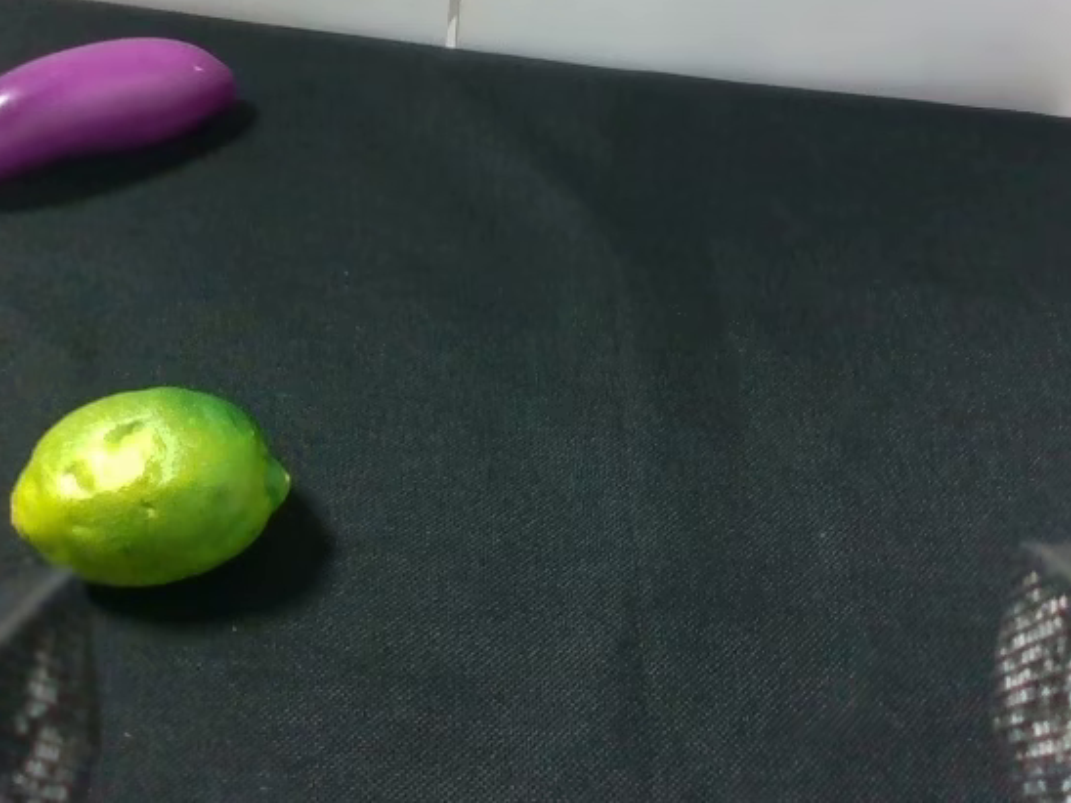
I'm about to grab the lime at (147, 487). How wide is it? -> around 2.8 inches
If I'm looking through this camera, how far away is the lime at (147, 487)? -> around 13.2 inches
